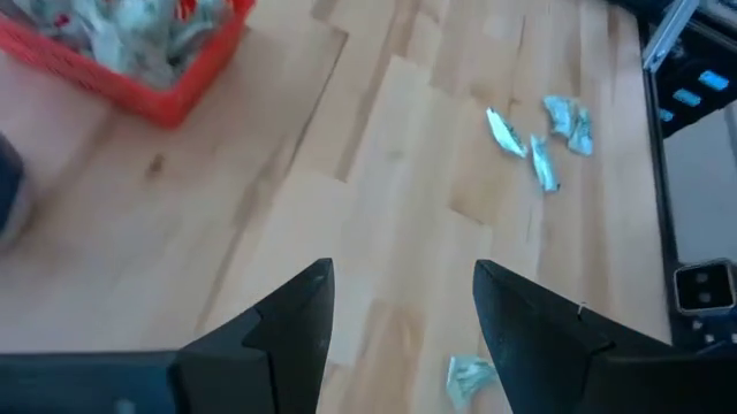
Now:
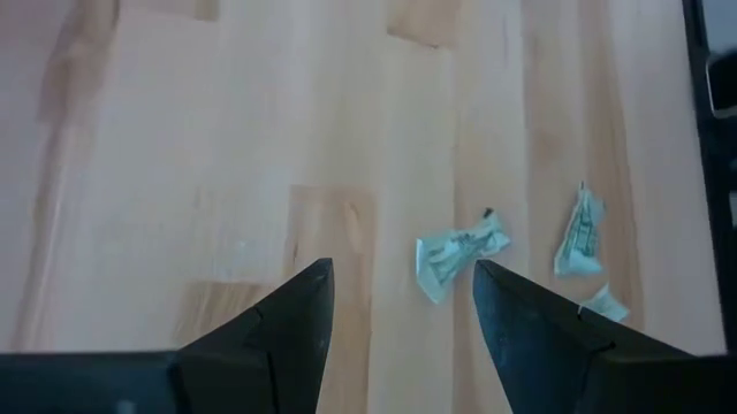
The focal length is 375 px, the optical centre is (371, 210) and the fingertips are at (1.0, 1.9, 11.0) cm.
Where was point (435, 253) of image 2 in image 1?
[462, 371]
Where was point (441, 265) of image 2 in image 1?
[465, 381]
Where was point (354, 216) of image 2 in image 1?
[408, 330]
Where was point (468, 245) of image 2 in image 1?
[485, 370]
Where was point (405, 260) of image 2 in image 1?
[440, 371]
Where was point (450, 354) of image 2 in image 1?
out of view
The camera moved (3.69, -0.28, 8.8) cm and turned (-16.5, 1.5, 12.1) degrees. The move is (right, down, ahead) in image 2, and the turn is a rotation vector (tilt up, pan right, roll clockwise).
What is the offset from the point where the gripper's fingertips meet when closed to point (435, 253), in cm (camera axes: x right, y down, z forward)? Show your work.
Match in image 1: (462, 371)
Lens distortion: small
Without the rotation = (462, 371) rotated by (16.5, -1.5, -12.1) degrees = (464, 235)
Disparity in x = 464 - 435 = 29 px
Pixels from centre = 464 - 371 = 93 px
Depth = (focal length * move right - pixels from centre * move ahead) / disparity = (375 * 3.69 - 93 * 8.8) / 29 = (1383.75 - 818.4) / 29 = 565.35 / 29 = 19.5 cm
Right of the camera = (x - centre x) * depth / focal length = (435 - 371) * 19.5 / 375 = 3.3 cm
Down from the camera = (y - centre y) * depth / focal length = (253 - 210) * 19.5 / 375 = 2.2 cm
From the fingertips = (right, down, depth) - fingertips = (3.3, 2.2, 19.5) - (1.0, 1.9, 11.0) = (2.3, 0.3, 8.5) cm
Would closing now pinch that exact spot? no
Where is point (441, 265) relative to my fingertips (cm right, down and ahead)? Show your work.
Match in image 1: (465, 381)
Lens distortion: small
Without the rotation = (465, 381) rotated by (16.5, -1.5, -12.1) degrees = (468, 243)
Disparity in x = 468 - 441 = 27 px
Pixels from centre = 468 - 371 = 97 px
Depth = (focal length * move right - pixels from centre * move ahead) / disparity = (375 * 3.69 - 97 * 8.8) / 27 = (1383.75 - 853.6) / 27 = 530.15 / 27 = 19.6 cm
Right of the camera = (x - centre x) * depth / focal length = (441 - 371) * 19.6 / 375 = 3.7 cm
Down from the camera = (y - centre y) * depth / focal length = (265 - 210) * 19.6 / 375 = 2.9 cm
From the fingertips = (right, down, depth) - fingertips = (3.7, 2.9, 19.6) - (1.0, 1.9, 11.0) = (2.7, 1.0, 8.6) cm
Would closing now pinch that exact spot? no
